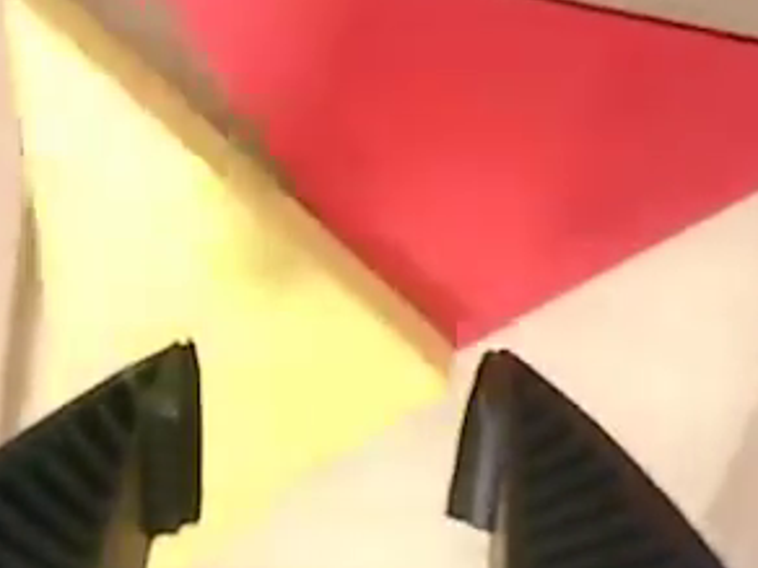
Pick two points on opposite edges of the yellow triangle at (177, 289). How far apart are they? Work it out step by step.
Actual size ~ 6.9 cm
Opposite edges: (11, 48), (306, 475)
Apparent size = sqrt((306 - 11)**2 + (475 - 48)**2) = 519 px
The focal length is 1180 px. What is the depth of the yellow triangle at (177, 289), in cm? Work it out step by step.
Distance from the camera = focal length * actual size / apparent size = 1180 * 6.9 / 519 = 15.7 cm
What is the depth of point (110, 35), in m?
0.14
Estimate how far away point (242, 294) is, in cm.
14.8
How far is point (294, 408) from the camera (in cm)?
15.4
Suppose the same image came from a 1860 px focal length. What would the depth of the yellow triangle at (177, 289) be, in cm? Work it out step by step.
Distance from the camera = focal length * actual size / apparent size = 1860 * 6.9 / 519 = 24.7 cm
